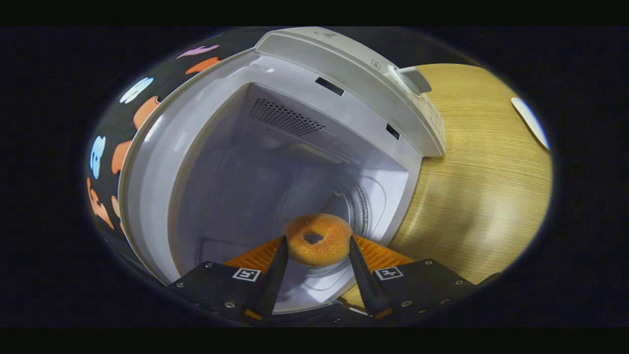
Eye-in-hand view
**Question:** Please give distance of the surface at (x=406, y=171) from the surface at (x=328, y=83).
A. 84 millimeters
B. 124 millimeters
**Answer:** B

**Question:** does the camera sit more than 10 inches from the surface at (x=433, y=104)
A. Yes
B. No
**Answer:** B

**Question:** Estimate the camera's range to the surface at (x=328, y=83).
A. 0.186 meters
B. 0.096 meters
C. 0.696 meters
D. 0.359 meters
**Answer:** B

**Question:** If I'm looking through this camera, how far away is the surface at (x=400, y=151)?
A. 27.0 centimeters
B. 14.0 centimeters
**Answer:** B

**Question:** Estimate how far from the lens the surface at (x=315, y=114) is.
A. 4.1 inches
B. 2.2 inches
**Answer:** A

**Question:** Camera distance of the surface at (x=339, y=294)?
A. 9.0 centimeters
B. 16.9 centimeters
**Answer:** B

